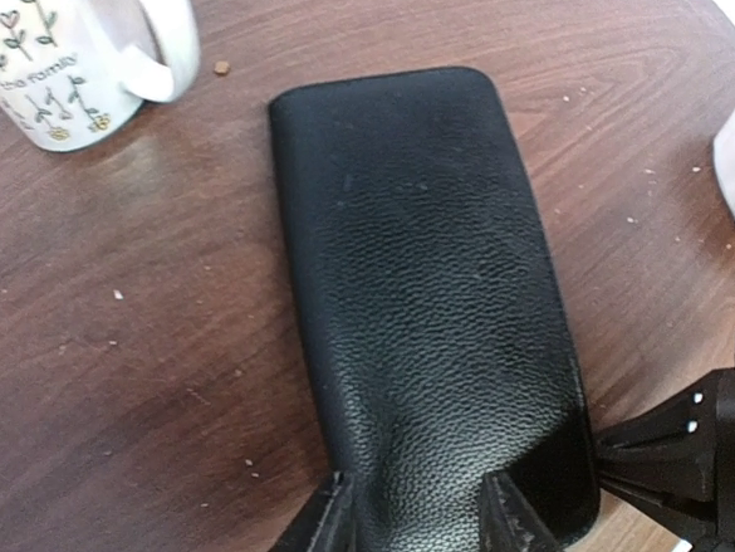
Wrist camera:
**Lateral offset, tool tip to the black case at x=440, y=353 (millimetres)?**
right by 8

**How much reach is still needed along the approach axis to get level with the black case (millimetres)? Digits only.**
61

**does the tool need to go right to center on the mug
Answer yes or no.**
no

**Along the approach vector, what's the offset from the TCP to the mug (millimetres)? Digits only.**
73

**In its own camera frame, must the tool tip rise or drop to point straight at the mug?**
up

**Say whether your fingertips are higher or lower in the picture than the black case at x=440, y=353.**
lower

